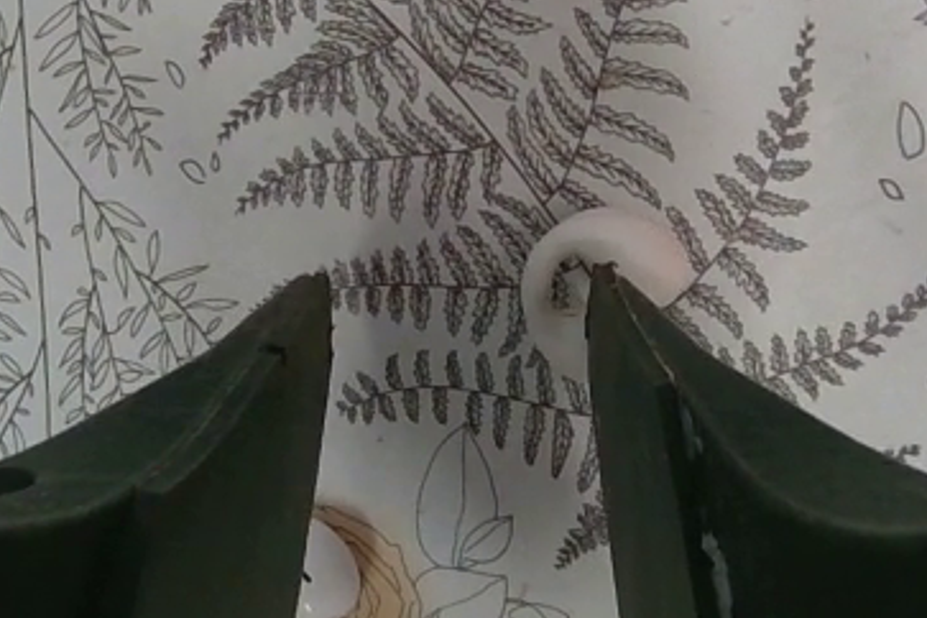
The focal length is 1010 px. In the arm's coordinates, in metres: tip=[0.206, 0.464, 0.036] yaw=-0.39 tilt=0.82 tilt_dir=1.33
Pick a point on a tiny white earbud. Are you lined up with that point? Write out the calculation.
Tiny white earbud: at (328, 593)
Spot straight below the gripper: (477, 279)
Gap right in the image ≈ -0.024 m
Gap up in the image ≈ -0.054 m
Image right, in the arm's axes = (cos(yaw), sin(yaw)) = (cos(-0.39), sin(-0.39)) = (0.925, -0.380)
Image up, in the arm's axes = (-sin(yaw), cos(yaw)) = (0.380, 0.925)
Move = gap right * image right + gap up * image up = -0.024 * (0.925, -0.380) + (-0.054) * (0.380, 0.925) = (-0.043, -0.041) m
New position = tip + move = (0.206, 0.464) + (-0.043, -0.041) = (0.163, 0.423) m
Distance to move = sqrt((-0.043)^2 + (-0.041)^2) = 0.059 m
Lined up (within 0.02 m)? 0.059 >= 0.02, so no
